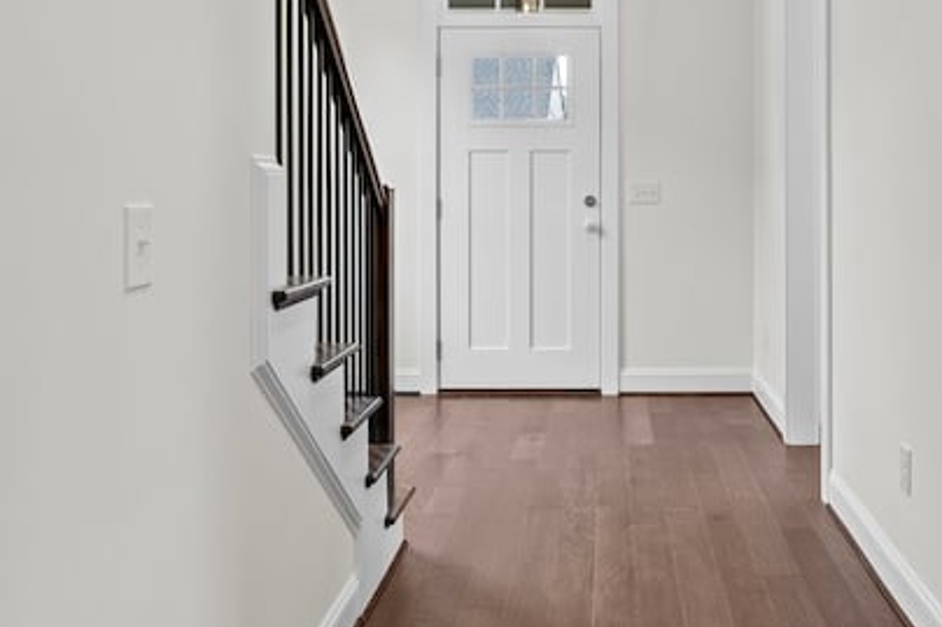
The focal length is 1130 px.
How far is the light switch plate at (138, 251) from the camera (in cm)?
158.0
